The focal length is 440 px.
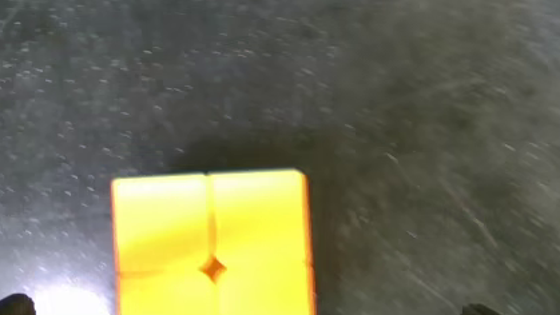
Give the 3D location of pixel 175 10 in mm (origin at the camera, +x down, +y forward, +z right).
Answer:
(-57, 170, -41)

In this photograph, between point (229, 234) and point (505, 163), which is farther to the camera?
point (505, 163)

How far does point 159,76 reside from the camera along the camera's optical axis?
0.544 ft

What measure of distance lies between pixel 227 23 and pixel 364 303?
4.73 inches

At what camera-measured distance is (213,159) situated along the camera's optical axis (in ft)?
0.541

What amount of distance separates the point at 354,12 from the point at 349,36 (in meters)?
0.010

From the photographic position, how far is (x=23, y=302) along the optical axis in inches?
3.39

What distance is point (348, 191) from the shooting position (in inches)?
6.73

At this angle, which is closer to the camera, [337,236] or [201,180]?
[201,180]

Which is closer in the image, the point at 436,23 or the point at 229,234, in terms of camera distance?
the point at 229,234

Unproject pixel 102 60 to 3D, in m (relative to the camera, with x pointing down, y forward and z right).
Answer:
(-0.037, 0.163, -0.068)

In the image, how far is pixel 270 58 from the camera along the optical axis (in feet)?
0.567

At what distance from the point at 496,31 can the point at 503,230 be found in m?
0.081

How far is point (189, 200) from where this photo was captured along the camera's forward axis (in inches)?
4.41

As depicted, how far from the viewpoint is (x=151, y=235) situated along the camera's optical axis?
11.0cm

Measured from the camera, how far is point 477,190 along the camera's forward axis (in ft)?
0.585

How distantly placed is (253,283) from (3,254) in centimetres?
10.1
